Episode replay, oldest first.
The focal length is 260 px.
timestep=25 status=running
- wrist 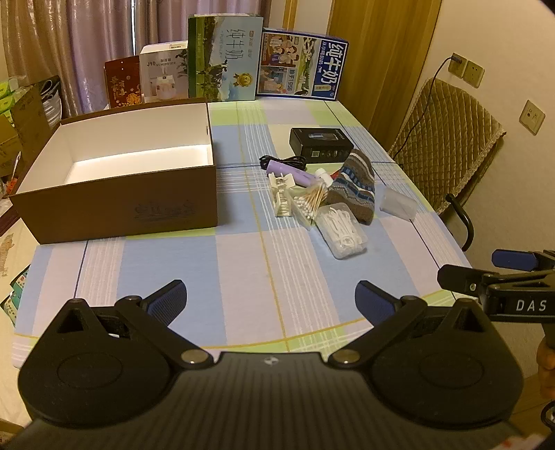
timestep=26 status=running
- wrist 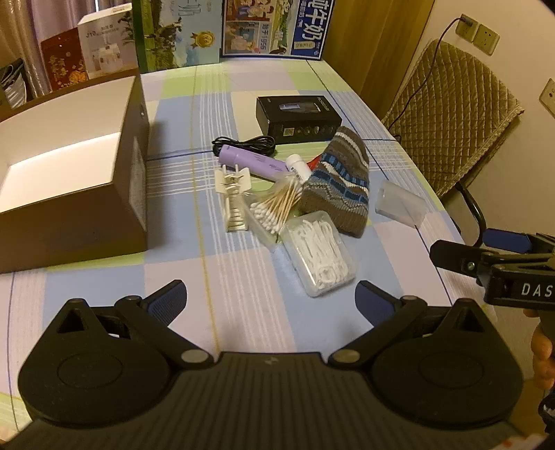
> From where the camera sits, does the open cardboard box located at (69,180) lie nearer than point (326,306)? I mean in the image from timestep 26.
no
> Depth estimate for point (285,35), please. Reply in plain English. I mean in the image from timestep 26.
Looking through the camera, point (285,35) is about 548 mm away.
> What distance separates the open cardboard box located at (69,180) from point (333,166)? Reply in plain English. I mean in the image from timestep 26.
The direct distance between the open cardboard box located at (69,180) and point (333,166) works out to 399 mm.
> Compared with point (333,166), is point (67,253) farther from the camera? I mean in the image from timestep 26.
no
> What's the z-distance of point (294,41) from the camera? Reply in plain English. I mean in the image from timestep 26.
Point (294,41) lies at roughly 567 mm from the camera.
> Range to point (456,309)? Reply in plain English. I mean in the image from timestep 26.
Along the camera's viewing axis, point (456,309) is 72 mm out.
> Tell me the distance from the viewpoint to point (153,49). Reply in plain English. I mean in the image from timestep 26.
The distance between the camera and point (153,49) comes out to 459 mm.
